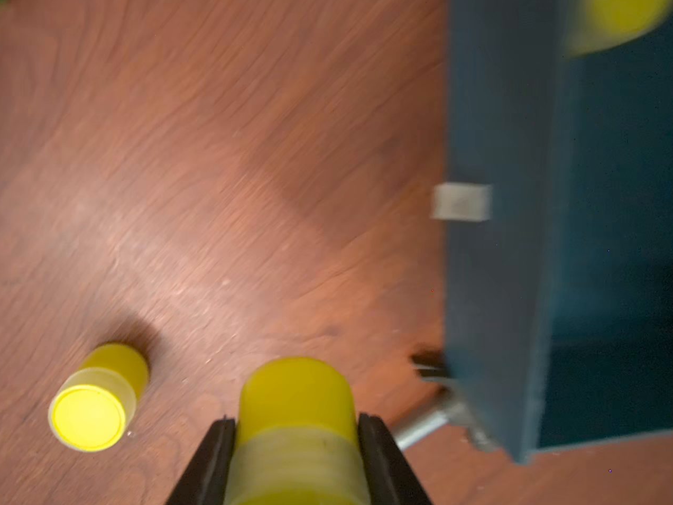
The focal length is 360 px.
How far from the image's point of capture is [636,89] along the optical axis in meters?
0.19

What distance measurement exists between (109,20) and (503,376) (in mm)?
212

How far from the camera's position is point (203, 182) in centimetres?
16.3

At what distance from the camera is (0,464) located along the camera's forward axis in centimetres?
18.5

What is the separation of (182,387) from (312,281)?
0.09 metres

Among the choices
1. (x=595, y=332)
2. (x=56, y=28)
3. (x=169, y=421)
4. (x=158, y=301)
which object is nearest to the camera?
(x=56, y=28)

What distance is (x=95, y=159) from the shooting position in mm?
150

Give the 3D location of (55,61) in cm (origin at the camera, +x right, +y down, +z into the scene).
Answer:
(-12.0, -7.6, 13.6)

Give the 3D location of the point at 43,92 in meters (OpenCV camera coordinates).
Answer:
(-0.127, -0.064, 0.138)

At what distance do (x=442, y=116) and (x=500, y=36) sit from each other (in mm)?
48

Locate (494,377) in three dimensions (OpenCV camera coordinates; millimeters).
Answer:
(65, 49, 161)

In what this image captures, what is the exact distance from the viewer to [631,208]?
208 millimetres

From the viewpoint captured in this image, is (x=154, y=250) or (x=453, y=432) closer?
(x=154, y=250)

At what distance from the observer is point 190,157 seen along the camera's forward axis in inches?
6.24

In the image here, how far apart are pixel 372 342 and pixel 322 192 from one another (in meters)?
0.09

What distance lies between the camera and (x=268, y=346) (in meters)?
0.19

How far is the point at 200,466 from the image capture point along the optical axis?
0.07m

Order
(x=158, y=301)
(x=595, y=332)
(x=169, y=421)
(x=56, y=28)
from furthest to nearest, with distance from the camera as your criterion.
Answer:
(x=595, y=332)
(x=169, y=421)
(x=158, y=301)
(x=56, y=28)

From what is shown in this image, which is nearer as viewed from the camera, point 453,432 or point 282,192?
point 282,192

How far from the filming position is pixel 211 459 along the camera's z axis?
0.242 ft

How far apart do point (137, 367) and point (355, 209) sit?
13.3 cm

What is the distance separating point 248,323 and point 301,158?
0.09m

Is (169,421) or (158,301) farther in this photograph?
(169,421)
